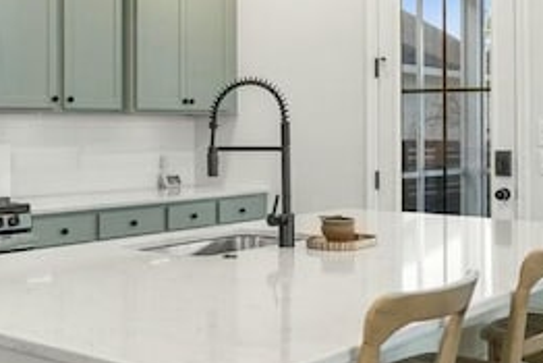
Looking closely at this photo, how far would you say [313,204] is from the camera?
5.85 meters

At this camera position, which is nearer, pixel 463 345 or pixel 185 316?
pixel 185 316

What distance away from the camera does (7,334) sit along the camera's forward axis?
174 centimetres

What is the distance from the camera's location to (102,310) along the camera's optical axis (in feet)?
6.48

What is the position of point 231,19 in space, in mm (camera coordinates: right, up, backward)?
(-262, 1042, -6088)

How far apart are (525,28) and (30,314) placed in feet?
12.3

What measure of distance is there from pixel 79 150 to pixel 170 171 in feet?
2.59

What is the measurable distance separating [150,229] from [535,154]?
205 centimetres

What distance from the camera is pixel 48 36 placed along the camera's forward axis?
16.3 ft

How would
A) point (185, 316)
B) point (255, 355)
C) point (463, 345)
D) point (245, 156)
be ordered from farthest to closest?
point (245, 156)
point (463, 345)
point (185, 316)
point (255, 355)

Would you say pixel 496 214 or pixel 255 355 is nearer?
pixel 255 355

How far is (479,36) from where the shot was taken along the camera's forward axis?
519 centimetres

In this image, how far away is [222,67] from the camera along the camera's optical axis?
607cm

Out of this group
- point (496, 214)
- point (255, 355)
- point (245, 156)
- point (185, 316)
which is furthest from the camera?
point (245, 156)

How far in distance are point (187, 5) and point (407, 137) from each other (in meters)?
1.53

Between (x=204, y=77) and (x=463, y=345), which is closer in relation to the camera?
(x=463, y=345)

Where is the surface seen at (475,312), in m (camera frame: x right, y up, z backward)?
(0.45, -0.29, -2.23)

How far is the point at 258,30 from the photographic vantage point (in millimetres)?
6058

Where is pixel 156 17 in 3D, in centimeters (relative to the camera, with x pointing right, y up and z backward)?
(-68, 97, -553)

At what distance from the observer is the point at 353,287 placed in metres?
2.36

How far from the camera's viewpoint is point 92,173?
18.3 feet

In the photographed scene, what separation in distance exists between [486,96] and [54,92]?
230 cm

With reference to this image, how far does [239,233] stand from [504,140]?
2.23 meters
